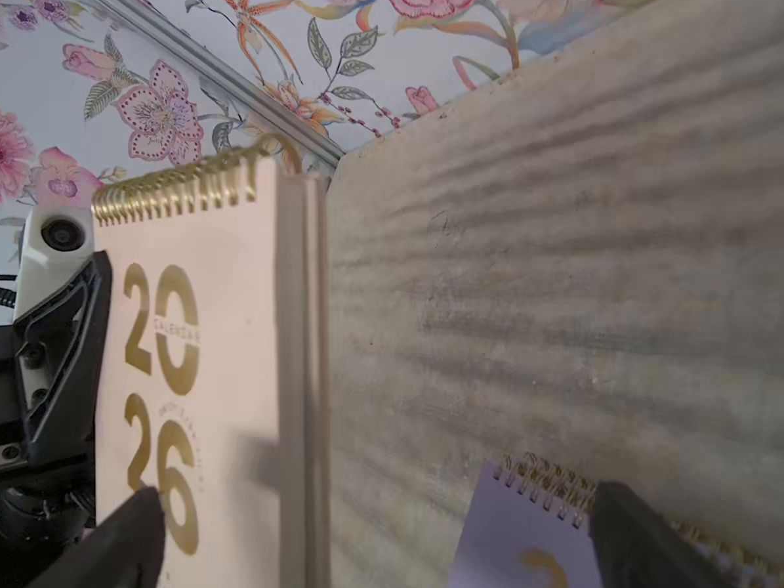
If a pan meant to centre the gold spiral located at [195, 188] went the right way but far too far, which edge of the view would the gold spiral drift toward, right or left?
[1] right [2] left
1

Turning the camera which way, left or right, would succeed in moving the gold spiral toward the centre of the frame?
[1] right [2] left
2

